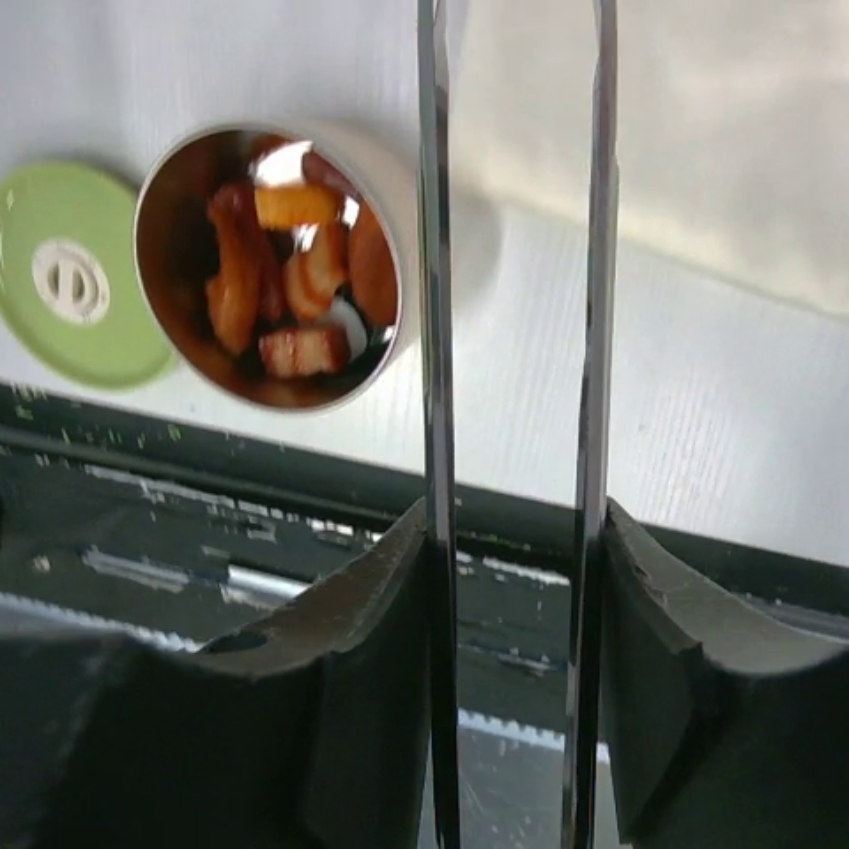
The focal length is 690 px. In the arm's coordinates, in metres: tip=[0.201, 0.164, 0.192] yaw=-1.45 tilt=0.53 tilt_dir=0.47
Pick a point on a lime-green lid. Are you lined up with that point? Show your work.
Lime-green lid: at (55, 221)
Going straight down, the gripper lands at: (599, 310)
Offset right in the image ≈ -0.266 m
Offset up in the image ≈ 0.037 m
Image right, in the arm's axes = (cos(yaw), sin(yaw)) = (cos(-1.45), sin(-1.45)) = (0.121, -0.993)
Image up, in the arm's axes = (-sin(yaw), cos(yaw)) = (0.993, 0.121)
Move = offset right × image right + offset up × image up = -0.266 × (0.121, -0.993) + 0.037 × (0.993, 0.121) = (0.005, 0.269) m
Goal = tip + move = (0.201, 0.164) + (0.005, 0.269) = (0.206, 0.433) m
Distance to move = √(0.005² + 0.269²) = 0.269 m
Lined up (within 0.02 m)? 0.269 ≥ 0.02, so no
